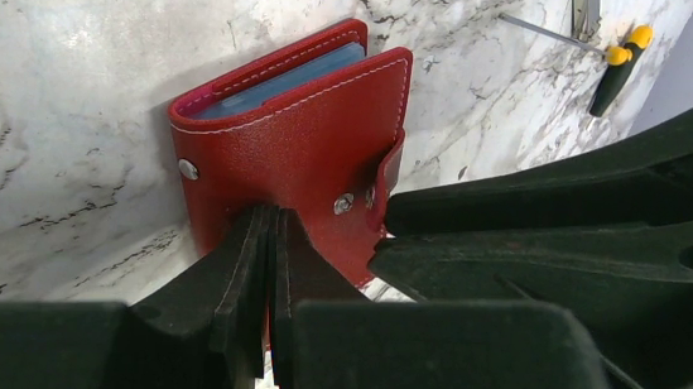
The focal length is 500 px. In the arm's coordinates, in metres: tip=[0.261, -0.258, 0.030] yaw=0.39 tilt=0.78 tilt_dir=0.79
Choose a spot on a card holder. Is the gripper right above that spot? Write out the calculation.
Card holder: at (294, 137)
Where the gripper would land: (234, 191)
Offset right in the picture: about 0.008 m
Offset up in the picture: about 0.026 m
Picture right, in the arm's axes = (cos(yaw), sin(yaw)) = (cos(0.39), sin(0.39)) = (0.925, 0.380)
Picture up, in the arm's axes = (-sin(yaw), cos(yaw)) = (-0.380, 0.925)
Move = offset right * picture right + offset up * picture up = 0.008 * (0.925, 0.380) + 0.026 * (-0.380, 0.925) = (-0.002, 0.027) m
Goal = tip + move = (0.261, -0.258) + (-0.002, 0.027) = (0.259, -0.231) m
Distance to move = sqrt((-0.002)^2 + 0.027^2) = 0.027 m
Lined up (within 0.02 m)? 0.027 >= 0.02, so no
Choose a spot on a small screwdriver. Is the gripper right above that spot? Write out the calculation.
Small screwdriver: at (619, 66)
Where the gripper would land: (234, 191)
Offset right in the picture: about 0.368 m
Offset up in the picture: about -0.062 m (as if seen from straight overhead; perspective puts the point's pixel above the landing spot)
Picture right, in the arm's axes = (cos(yaw), sin(yaw)) = (cos(0.39), sin(0.39)) = (0.925, 0.380)
Picture up, in the arm's axes = (-sin(yaw), cos(yaw)) = (-0.380, 0.925)
Move = offset right * picture right + offset up * picture up = 0.368 * (0.925, 0.380) + (-0.062) * (-0.380, 0.925) = (0.364, 0.082) m
Goal = tip + move = (0.261, -0.258) + (0.364, 0.082) = (0.625, -0.176) m
Distance to move = sqrt(0.364^2 + 0.082^2) = 0.373 m
Lined up (within 0.02 m)? 0.373 >= 0.02, so no
